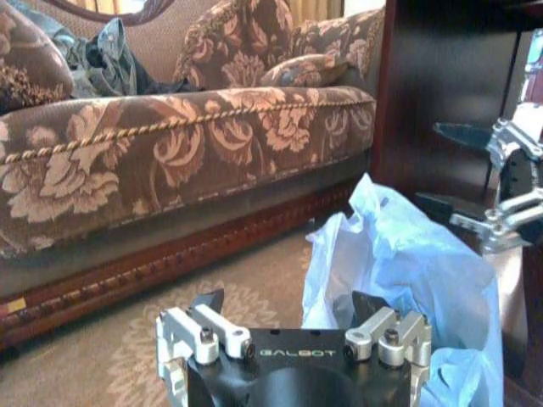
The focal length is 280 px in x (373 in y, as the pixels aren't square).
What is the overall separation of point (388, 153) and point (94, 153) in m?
0.727

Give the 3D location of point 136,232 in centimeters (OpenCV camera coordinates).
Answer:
(-37.3, 5.2, 73.9)

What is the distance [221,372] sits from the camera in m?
0.120

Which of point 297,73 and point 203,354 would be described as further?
point 297,73

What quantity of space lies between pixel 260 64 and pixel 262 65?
17 mm

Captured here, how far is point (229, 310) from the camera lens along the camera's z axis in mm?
832

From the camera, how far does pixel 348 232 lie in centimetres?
42.9

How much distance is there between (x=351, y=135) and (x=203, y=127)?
0.618m

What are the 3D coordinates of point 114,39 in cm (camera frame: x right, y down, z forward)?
(-59.6, -46.4, 101.6)

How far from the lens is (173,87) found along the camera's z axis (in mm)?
1198

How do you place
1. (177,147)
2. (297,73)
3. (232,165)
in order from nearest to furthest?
(177,147) < (232,165) < (297,73)

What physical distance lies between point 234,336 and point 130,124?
641mm

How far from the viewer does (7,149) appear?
530 mm

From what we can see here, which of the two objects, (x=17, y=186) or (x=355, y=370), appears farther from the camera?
(x=17, y=186)

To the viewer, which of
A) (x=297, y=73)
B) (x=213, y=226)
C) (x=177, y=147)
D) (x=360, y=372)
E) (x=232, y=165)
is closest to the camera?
(x=360, y=372)

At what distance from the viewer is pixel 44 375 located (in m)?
0.656

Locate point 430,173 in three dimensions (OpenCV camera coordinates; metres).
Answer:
(0.536, -0.087, 0.951)

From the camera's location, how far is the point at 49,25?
1.097 meters

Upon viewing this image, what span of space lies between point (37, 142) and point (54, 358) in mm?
413

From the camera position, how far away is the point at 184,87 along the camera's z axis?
1208 mm

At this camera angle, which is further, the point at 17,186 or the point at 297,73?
the point at 297,73

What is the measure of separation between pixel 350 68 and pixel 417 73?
56.8 cm

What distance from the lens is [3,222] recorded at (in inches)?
20.82
